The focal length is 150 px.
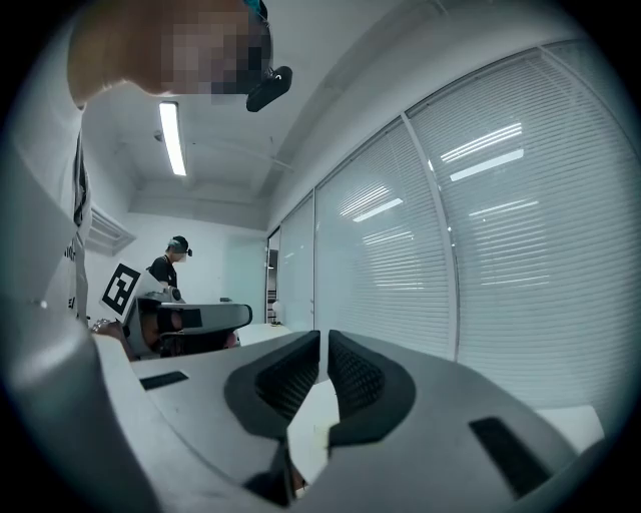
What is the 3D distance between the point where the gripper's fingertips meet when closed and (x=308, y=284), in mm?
1389

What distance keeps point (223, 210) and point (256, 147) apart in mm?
1590

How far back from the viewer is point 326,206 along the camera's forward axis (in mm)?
1420

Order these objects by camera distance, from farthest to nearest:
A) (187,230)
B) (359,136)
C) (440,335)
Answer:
1. (187,230)
2. (359,136)
3. (440,335)

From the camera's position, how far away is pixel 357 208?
1.069 meters

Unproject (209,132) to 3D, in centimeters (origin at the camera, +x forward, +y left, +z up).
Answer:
(160.6, 171.5, 186.6)

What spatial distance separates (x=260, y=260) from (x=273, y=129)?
2.418 meters

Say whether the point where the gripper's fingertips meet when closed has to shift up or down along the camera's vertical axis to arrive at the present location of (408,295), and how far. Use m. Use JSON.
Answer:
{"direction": "down", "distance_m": 0.149}

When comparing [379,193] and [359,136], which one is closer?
[379,193]

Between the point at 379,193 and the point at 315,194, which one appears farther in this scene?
the point at 315,194

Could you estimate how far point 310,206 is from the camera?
1.658 metres

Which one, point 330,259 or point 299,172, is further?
point 299,172

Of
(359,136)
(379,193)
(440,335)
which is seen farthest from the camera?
(359,136)

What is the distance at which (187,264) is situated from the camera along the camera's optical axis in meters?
2.356

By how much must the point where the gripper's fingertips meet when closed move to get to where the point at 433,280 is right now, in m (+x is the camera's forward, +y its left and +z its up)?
(0.491, -0.513, -0.062)

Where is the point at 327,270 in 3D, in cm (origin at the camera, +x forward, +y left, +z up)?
(127.3, -4.0, -12.7)

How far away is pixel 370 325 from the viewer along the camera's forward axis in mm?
846

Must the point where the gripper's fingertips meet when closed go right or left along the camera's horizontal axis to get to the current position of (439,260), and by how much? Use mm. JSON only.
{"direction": "right", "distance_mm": 535}

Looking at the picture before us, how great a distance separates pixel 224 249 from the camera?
2769 mm

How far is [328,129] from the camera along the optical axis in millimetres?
1531

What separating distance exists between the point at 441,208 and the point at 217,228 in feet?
11.565

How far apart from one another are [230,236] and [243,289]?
1.119m

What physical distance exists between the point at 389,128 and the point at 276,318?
252.8cm

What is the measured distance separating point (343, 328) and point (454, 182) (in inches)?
43.26

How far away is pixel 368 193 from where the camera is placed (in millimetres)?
998

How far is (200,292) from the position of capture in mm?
2382

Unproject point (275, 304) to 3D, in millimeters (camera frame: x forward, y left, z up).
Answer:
(1935, 623, -661)
